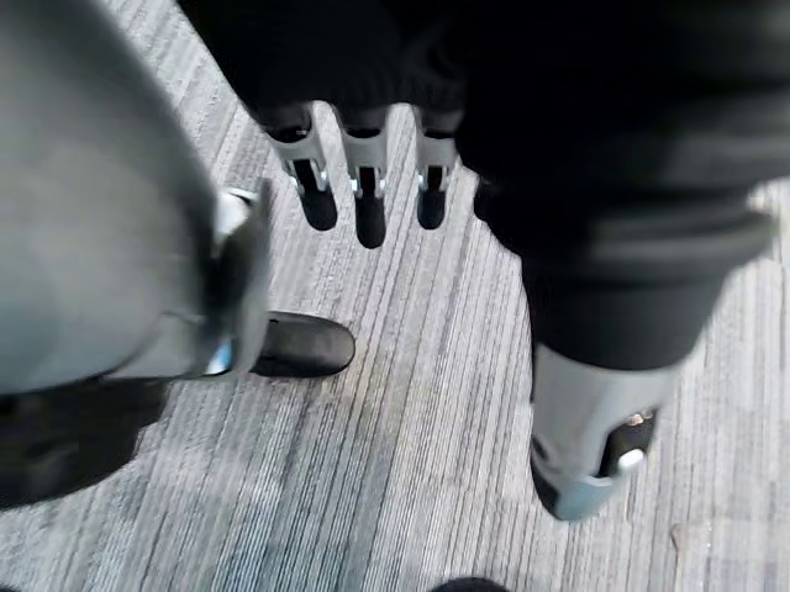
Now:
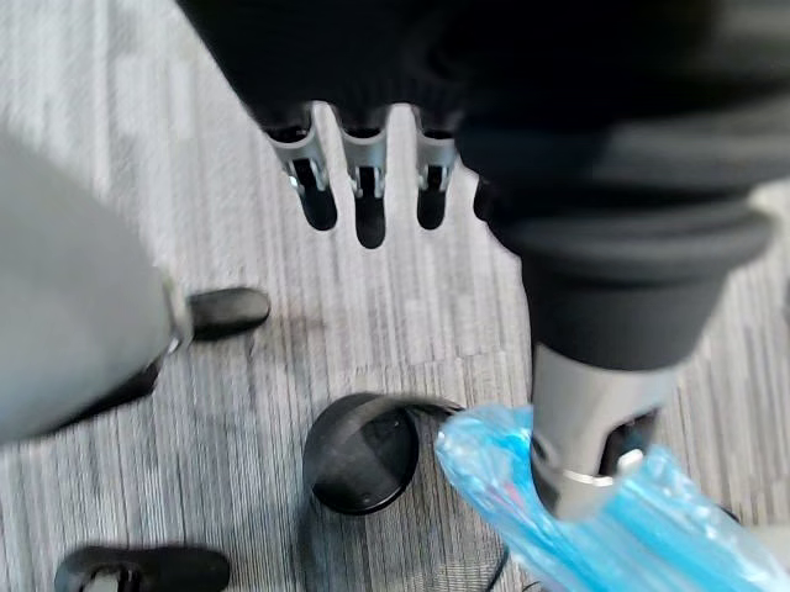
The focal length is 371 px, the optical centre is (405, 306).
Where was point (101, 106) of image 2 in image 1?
hidden
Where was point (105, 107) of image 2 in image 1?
hidden
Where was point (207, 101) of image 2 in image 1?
hidden
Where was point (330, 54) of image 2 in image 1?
on the gripper
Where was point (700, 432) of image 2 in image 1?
out of view
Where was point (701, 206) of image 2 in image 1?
on the gripper
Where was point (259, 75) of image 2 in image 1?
on the gripper
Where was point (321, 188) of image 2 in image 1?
on the gripper
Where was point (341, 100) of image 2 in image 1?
on the gripper
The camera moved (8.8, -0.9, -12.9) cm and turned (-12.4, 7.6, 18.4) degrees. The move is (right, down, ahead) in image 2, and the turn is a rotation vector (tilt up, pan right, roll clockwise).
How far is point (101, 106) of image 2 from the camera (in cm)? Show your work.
Same point in image 1: hidden, so can't triangulate
Depth by eye ≈ 48.2 cm
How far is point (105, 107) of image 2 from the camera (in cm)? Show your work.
Same point in image 1: hidden, so can't triangulate
Depth by eye ≈ 48.2 cm
